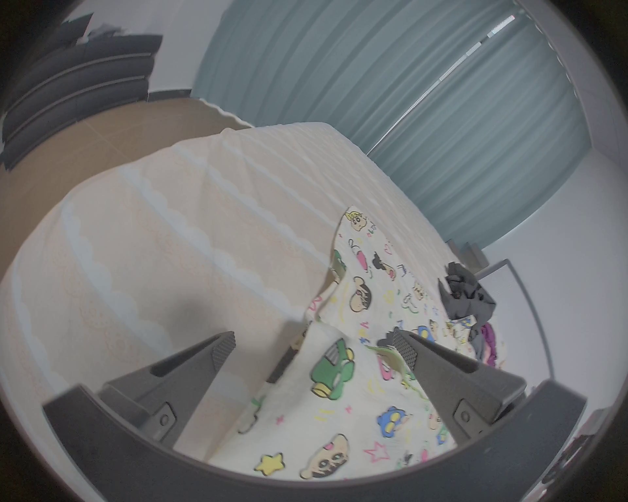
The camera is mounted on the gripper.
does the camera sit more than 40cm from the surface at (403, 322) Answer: nope
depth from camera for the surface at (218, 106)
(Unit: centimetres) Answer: Roughly 117.5cm from the viewpoint.
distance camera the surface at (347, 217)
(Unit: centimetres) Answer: It's 28.6cm away.
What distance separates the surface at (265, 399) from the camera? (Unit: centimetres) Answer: Around 8.2cm.
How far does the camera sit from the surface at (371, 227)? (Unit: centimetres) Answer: 31.0cm from the camera.
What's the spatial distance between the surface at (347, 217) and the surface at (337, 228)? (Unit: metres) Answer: 0.045m or so.
